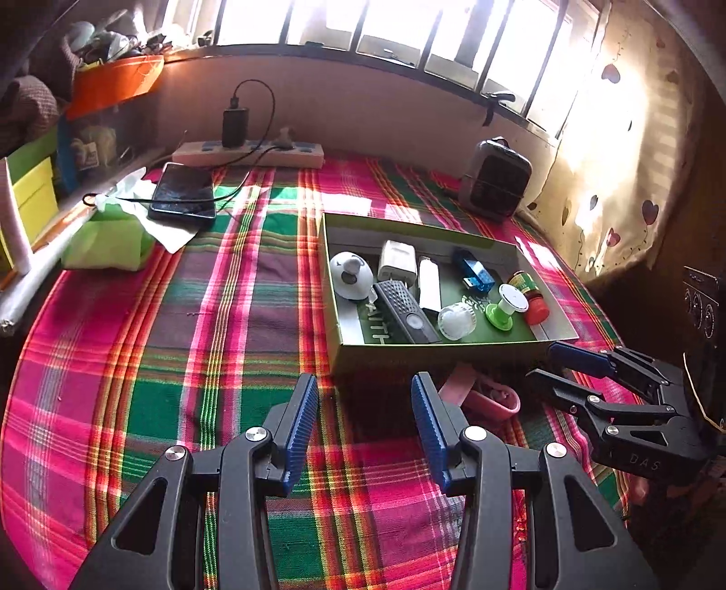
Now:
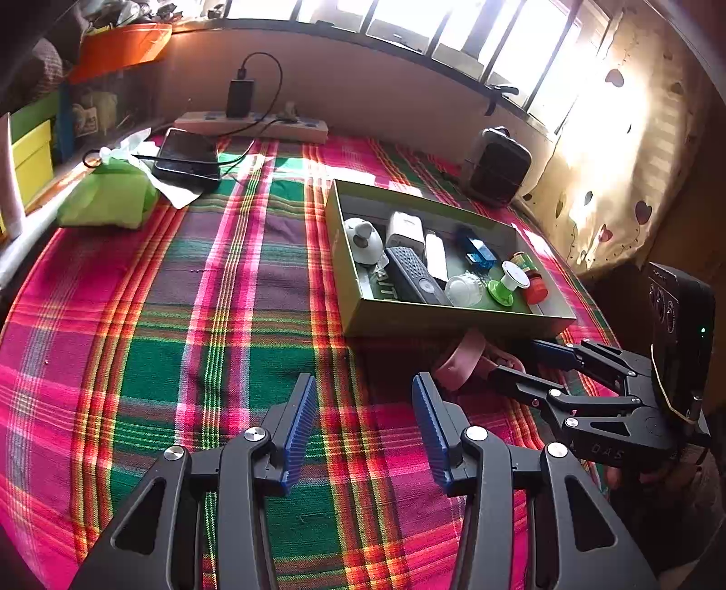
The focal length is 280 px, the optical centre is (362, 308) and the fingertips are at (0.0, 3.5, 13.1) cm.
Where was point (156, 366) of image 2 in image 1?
[157, 406]
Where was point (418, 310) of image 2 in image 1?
[401, 351]
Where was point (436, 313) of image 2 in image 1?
[421, 352]
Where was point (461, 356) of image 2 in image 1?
[447, 393]
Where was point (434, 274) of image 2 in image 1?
[427, 305]
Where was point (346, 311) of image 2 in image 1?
[332, 352]
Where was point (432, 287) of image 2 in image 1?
[420, 323]
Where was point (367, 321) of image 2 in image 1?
[351, 362]
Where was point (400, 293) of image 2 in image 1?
[389, 329]
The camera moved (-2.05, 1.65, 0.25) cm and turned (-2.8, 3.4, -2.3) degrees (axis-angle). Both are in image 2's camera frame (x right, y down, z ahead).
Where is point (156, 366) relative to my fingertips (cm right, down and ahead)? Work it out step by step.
Same point in image 1: (157, 406)
Lens distortion: too large to triangulate
Depth ≈ 12.1 cm
Right of the camera ≈ -11.3 cm
Down from the camera ≈ 3.2 cm
From the fingertips = (right, down, depth) − fingertips = (-11.3, 3.2, 12.1) − (0.0, 3.5, 13.1) = (-11.3, -0.3, -1.0) cm
Between the fingers? no
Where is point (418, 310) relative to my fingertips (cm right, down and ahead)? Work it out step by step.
Same point in image 1: (401, 351)
Lens distortion: small
Corrected for the turn = (401, 351) rotated by (2.8, -3.4, 2.3) degrees = (383, 338)
Disparity in x = 383 − 418 = -35 px
Pixels from centre = 383 − 362 = 21 px
Depth = (focal length × move right − pixels from centre × move ahead) / disparity = (280 × (-2.05) − 21 × 0.25) / (-35) = (-574 − 5.25) / (-35) = -579.25 / (-35) = 16.6 cm
Right of the camera = (x − centre x) × depth / focal length = (418 − 362) × 16.6 / 280 = 3.3 cm
Down from the camera = (y − centre y) × depth / focal length = (310 − 308) × 16.6 / 280 = 0.1 cm
From the fingertips = (right, down, depth) − fingertips = (3.3, 0.1, 16.6) − (0.0, 3.5, 13.1) = (3.3, -3.4, 3.5) cm
Between the fingers? no
